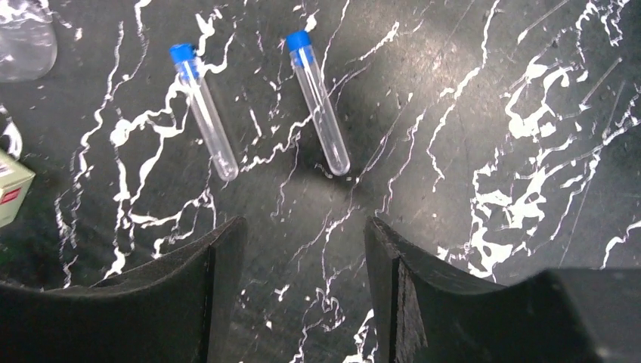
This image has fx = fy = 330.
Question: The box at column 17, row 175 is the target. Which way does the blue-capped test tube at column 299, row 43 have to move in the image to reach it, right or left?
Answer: left

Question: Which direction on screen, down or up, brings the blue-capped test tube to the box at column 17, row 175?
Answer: down

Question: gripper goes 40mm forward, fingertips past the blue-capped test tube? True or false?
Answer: false

